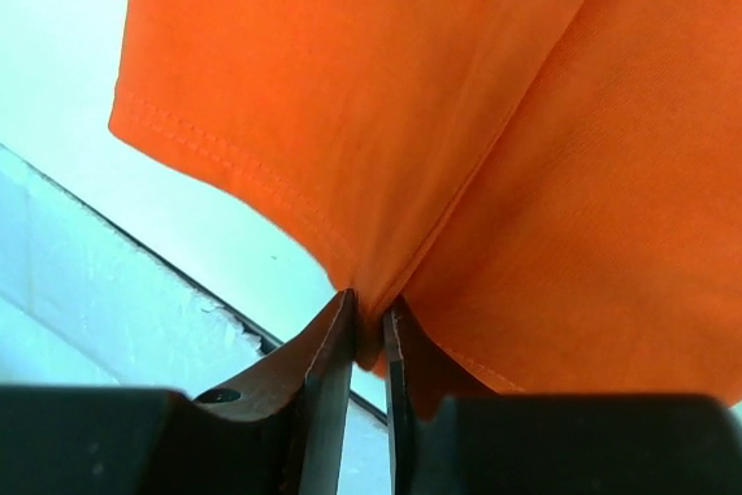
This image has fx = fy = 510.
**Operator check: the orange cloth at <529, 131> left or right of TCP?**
Right.

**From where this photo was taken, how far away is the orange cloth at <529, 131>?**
Roughly 0.119 metres.

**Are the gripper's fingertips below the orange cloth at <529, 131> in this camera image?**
Yes.

